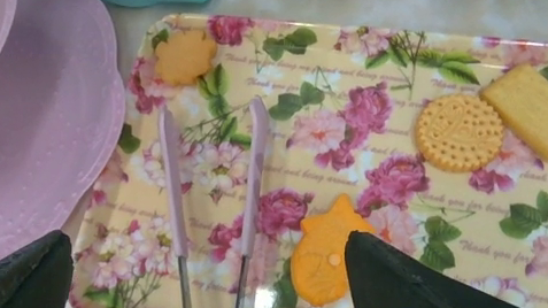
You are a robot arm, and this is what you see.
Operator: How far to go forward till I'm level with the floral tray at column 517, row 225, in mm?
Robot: approx. 72 mm
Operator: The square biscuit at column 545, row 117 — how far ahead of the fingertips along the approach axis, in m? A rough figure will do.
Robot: approx. 0.12 m
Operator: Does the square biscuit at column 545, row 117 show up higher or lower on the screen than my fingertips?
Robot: higher
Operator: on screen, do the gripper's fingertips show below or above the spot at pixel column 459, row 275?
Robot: above
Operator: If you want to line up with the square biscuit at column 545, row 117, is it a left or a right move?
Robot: right
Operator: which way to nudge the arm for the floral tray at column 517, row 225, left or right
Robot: right
